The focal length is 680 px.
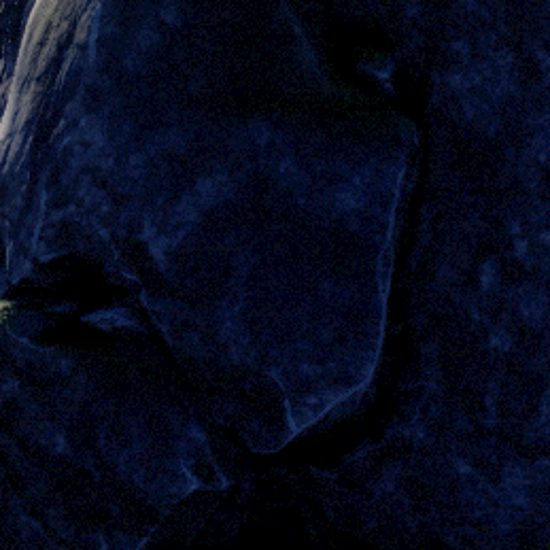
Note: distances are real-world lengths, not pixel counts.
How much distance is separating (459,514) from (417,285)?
198 centimetres

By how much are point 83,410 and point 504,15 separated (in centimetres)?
466

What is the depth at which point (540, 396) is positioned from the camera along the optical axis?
533 cm

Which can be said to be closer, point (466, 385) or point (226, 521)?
point (466, 385)

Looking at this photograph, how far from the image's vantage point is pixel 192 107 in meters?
5.64

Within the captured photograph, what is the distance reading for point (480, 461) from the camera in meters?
5.44

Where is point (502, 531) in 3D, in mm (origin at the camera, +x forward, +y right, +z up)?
(5422, 1923, -2182)

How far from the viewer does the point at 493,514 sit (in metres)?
5.43

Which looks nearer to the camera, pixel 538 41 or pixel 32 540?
pixel 538 41

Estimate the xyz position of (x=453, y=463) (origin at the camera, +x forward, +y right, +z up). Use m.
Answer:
(5.49, 1.51, -1.60)

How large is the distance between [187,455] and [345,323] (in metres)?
1.62

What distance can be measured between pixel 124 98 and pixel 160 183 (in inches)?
28.8

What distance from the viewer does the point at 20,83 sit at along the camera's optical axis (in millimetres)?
6646

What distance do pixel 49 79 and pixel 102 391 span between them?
2.65 m

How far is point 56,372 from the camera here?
231 inches

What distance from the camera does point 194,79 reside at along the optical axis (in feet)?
18.6

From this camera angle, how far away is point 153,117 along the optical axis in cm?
565

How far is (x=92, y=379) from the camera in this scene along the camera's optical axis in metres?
5.75

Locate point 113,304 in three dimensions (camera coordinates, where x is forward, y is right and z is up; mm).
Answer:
(5720, -1236, -252)

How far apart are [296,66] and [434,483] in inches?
143

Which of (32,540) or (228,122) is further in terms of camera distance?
(32,540)
